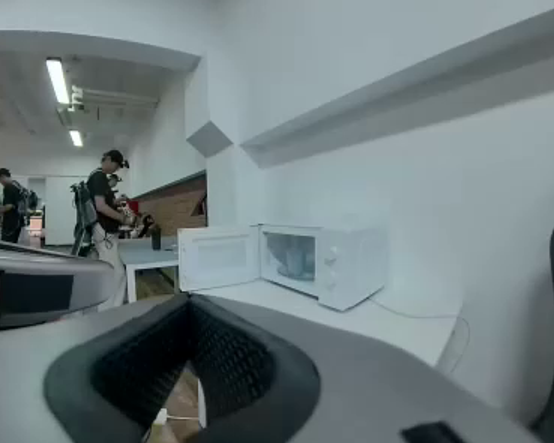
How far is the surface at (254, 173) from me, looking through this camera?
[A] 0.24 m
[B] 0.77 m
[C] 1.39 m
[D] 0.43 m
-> [C]
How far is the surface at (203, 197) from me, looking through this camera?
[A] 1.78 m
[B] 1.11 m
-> [A]
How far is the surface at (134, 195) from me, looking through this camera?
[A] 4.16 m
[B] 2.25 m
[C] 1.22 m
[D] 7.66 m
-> [A]
